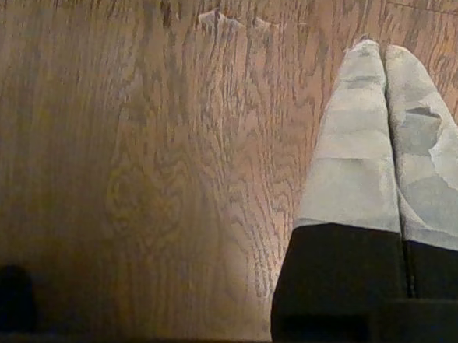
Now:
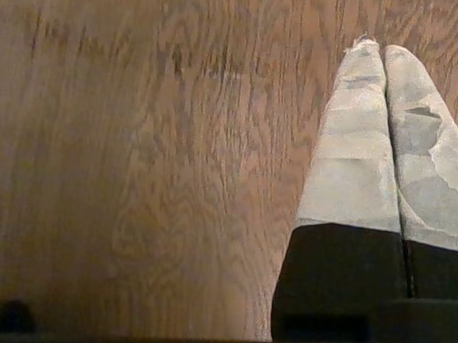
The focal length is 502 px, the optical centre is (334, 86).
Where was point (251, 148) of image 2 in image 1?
[250, 108]
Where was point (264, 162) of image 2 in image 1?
[263, 122]
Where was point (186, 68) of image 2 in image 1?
[176, 19]
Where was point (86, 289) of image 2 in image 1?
[82, 250]
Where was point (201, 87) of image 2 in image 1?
[193, 41]
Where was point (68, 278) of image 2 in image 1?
[63, 238]
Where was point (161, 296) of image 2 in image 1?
[160, 257]
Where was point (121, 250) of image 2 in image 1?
[115, 212]
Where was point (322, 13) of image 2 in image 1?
out of view
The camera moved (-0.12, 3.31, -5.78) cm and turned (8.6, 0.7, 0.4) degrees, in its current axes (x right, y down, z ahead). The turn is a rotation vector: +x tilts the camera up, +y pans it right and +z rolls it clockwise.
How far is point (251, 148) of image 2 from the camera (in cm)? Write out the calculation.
Same point in image 1: (250, 108)
Lens distortion: small
Without the rotation = (250, 108) rotated by (-8.6, -0.7, -0.4) degrees = (243, 185)
Disparity in y = 185 - 148 = 37 px
Pixels from centre = 185 - 86 = 99 px
Depth = (focal length * move down - pixels from centre * move ahead) / disparity = (502 * 3.31 - 99 * (-5.78)) / 37 = (1661.62 - (-572.22)) / 37 = 2233.84 / 37 = 60.4 cm
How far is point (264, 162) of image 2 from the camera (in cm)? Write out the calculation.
Same point in image 1: (263, 122)
Lens distortion: small
Without the rotation = (263, 122) rotated by (-8.6, -0.7, -0.4) degrees = (256, 200)
Disparity in y = 200 - 162 = 38 px
Pixels from centre = 200 - 86 = 114 px
Depth = (focal length * move down - pixels from centre * move ahead) / disparity = (502 * 3.31 - 114 * (-5.78)) / 38 = (1661.62 - (-658.92)) / 38 = 2320.54 / 38 = 61.1 cm
